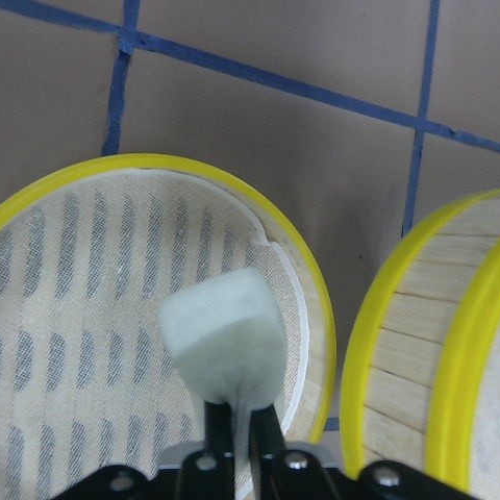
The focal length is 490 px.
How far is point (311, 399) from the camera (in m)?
0.307
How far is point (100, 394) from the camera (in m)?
0.280
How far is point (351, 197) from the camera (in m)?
0.380
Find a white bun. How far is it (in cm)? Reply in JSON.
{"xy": [223, 324], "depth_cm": 16.0}
